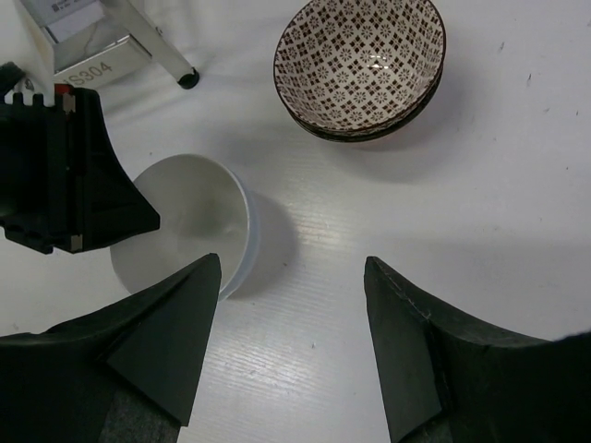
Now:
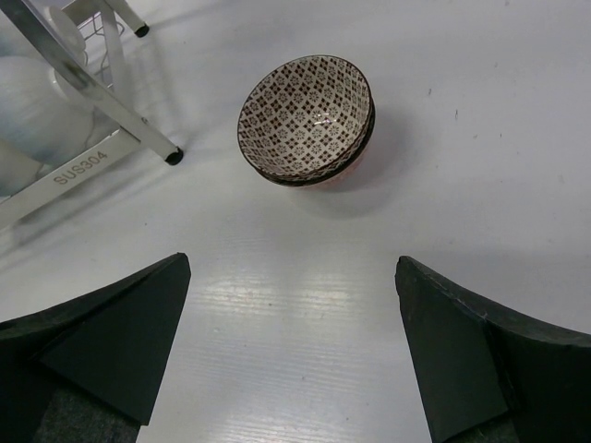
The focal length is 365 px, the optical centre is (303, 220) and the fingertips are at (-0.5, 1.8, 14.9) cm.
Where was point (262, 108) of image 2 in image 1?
[305, 38]
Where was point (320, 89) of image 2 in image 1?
[377, 23]
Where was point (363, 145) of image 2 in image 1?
[423, 104]
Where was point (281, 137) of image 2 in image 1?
[320, 76]
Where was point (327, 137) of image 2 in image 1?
[374, 84]
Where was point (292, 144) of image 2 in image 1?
[332, 87]
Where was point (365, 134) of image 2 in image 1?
[428, 92]
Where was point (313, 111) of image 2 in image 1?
[362, 50]
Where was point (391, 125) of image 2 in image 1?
[450, 81]
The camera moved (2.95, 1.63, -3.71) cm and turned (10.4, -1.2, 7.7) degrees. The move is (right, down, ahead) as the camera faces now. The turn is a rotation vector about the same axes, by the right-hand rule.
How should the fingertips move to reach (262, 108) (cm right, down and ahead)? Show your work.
In image 1: (305, 38)
Lens distortion: small
Corrected for the turn = (305, 38) rotated by (-10.4, 1.2, -7.7) degrees = (294, 115)
Disparity in x = 294 - 262 = 32 px
Pixels from centre = 294 - 303 = -9 px
Depth = (focal length · move right - pixels from centre · move ahead) / disparity = (365 · 2.95 - (-9) · (-3.71)) / 32 = (1076.75 - 33.39) / 32 = 1043.36 / 32 = 32.6 cm
Right of the camera = (x - centre x) · depth / focal length = (262 - 303) · 32.6 / 365 = -3.7 cm
Down from the camera = (y - centre y) · depth / focal length = (108 - 220) · 32.6 / 365 = -10.0 cm
Offset = (right, down, depth) - fingertips = (-3.7, -10.0, 32.6) - (-0.5, 1.8, 14.9) = (-3.2, -11.8, 17.7) cm
If I closed now, would that point be between the fingertips? no
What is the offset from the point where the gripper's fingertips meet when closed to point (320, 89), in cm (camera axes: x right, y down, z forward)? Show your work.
In image 1: (377, 23)
Lens distortion: small
Corrected for the turn = (377, 23) rotated by (-10.4, 1.2, -7.7) degrees = (358, 93)
Disparity in x = 358 - 320 = 38 px
Pixels from centre = 358 - 303 = 55 px
Depth = (focal length · move right - pixels from centre · move ahead) / disparity = (365 · 2.95 - 55 · (-3.71)) / 38 = (1076.75 - (-204.05)) / 38 = 1280.8 / 38 = 33.7 cm
Right of the camera = (x - centre x) · depth / focal length = (320 - 303) · 33.7 / 365 = 1.6 cm
Down from the camera = (y - centre y) · depth / focal length = (89 - 220) · 33.7 / 365 = -12.1 cm
Offset = (right, down, depth) - fingertips = (1.6, -12.1, 33.7) - (-0.5, 1.8, 14.9) = (2.1, -13.9, 18.8) cm
If I closed now, would that point be between the fingertips? no
